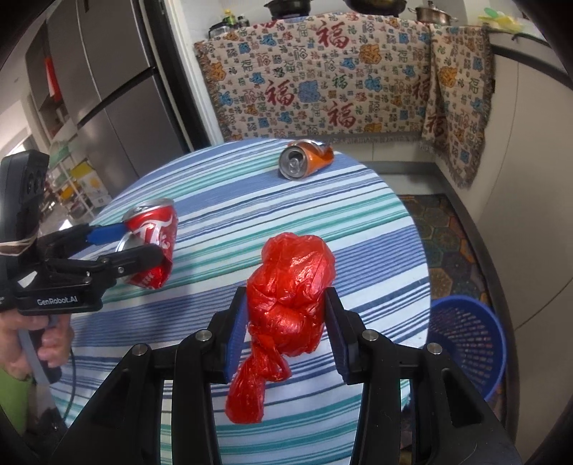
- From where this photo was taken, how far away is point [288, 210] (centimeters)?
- About 28.4 centimeters
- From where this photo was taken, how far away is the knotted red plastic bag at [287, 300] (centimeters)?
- About 10.9 centimeters
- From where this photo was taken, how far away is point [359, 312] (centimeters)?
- About 17.4 centimeters
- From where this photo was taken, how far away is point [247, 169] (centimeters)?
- About 38.4 centimeters
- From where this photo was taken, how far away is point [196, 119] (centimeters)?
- About 81.3 centimeters
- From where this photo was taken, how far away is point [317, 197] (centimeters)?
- About 29.2 centimeters
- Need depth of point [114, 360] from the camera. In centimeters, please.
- About 16.1 centimeters
